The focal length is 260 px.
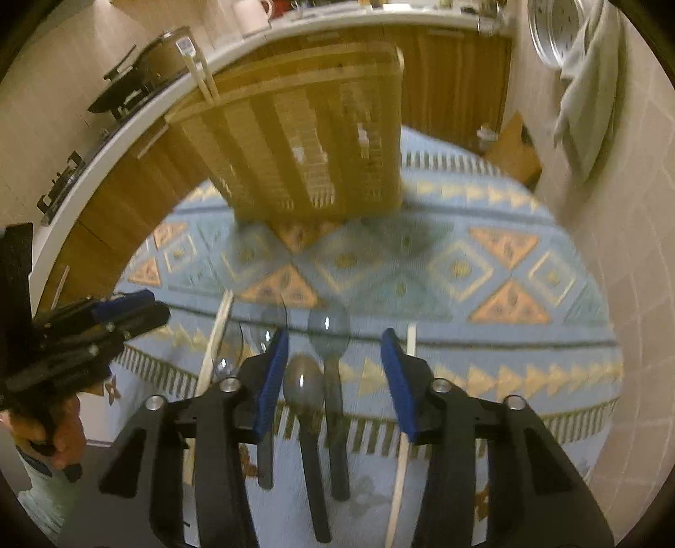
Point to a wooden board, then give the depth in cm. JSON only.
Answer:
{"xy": [512, 147], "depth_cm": 67.3}

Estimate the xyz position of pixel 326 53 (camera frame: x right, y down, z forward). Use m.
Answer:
(-0.009, -0.185, 0.158)

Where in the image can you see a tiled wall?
(633, 210)

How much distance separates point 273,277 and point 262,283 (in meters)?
0.012

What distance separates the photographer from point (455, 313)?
194 mm

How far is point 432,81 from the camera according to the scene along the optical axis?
2.700 feet

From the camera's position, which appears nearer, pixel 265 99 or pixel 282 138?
pixel 265 99

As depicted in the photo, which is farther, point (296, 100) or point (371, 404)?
point (371, 404)

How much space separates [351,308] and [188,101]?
243mm

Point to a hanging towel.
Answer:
(586, 92)

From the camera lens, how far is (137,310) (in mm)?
144

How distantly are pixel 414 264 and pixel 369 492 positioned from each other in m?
0.194

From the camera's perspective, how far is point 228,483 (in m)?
0.040

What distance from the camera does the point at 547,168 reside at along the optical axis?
1.607 ft

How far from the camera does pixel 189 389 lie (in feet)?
0.658

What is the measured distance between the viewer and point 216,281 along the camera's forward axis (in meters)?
0.248

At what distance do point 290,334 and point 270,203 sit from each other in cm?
12.9

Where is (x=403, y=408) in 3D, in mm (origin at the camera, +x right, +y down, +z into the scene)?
(21, 43, 74)

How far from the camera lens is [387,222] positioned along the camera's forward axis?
0.797 ft

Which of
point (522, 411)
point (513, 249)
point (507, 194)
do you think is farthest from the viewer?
point (507, 194)
